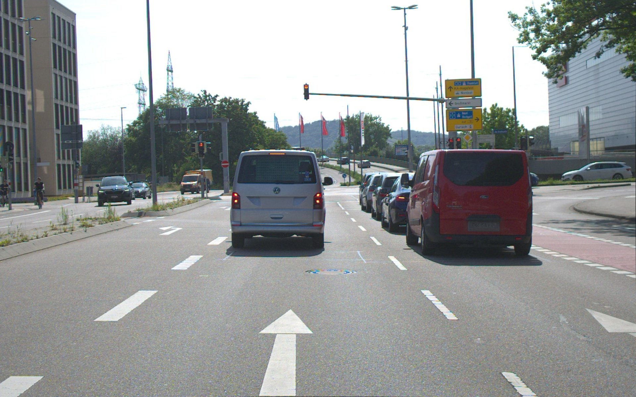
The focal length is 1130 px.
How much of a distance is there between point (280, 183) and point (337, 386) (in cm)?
1362

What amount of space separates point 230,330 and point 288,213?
1072cm

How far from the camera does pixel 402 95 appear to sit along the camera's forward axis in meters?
62.3

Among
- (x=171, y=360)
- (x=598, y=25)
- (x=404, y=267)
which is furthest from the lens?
(x=598, y=25)

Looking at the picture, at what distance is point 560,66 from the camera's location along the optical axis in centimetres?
4072

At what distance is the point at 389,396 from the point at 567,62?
3433 cm

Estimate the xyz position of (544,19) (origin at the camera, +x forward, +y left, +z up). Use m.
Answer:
(41.30, -8.33, 6.36)

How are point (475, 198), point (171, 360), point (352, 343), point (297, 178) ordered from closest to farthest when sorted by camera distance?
point (171, 360) < point (352, 343) < point (475, 198) < point (297, 178)

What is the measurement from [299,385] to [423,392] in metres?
0.90

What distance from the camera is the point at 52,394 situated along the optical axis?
773cm

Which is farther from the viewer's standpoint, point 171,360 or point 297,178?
point 297,178

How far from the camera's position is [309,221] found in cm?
2164

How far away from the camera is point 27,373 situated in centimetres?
852

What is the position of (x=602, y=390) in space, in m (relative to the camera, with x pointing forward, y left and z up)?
(7.91, -2.00, -1.36)

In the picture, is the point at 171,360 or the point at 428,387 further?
the point at 171,360

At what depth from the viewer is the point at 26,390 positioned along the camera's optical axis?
7.81 metres

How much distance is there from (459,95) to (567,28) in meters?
20.7

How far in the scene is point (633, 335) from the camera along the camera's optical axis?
10.6m

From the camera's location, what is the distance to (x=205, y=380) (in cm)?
831

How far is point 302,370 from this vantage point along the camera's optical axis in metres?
8.75

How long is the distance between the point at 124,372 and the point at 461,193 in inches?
491

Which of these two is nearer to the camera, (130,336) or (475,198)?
(130,336)

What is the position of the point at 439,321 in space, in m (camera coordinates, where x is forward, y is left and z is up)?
(11.51, -1.25, -1.28)
